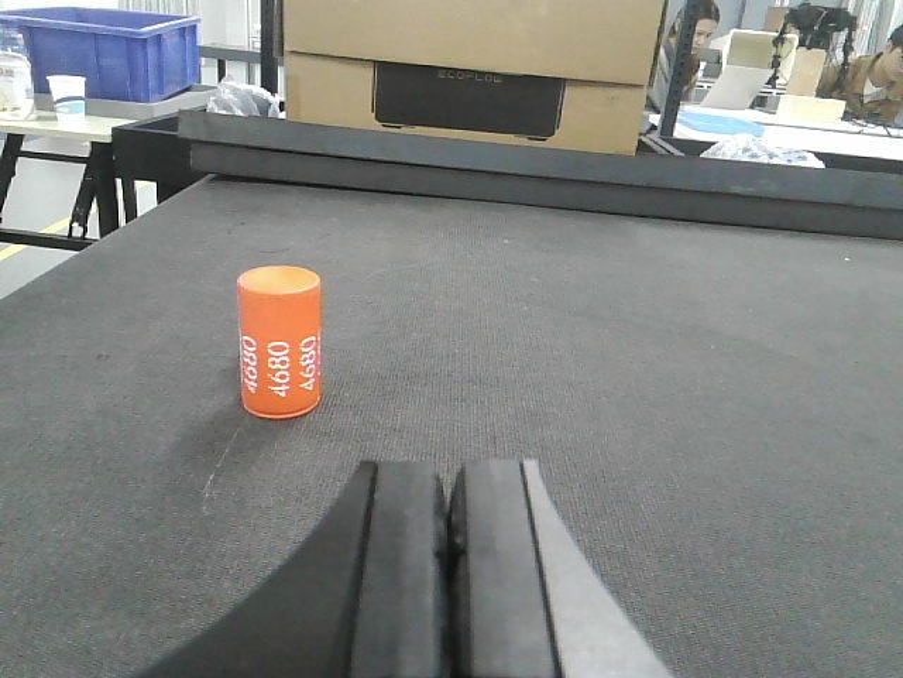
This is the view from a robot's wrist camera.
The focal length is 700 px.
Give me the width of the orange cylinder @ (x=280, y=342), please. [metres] 0.045
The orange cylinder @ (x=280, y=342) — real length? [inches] 3.5
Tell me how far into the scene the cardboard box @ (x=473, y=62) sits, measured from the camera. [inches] 34.2
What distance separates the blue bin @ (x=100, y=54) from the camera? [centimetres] 142.2
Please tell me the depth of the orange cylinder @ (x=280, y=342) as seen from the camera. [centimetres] 39.0
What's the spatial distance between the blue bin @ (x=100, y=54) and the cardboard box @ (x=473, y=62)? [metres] 0.935
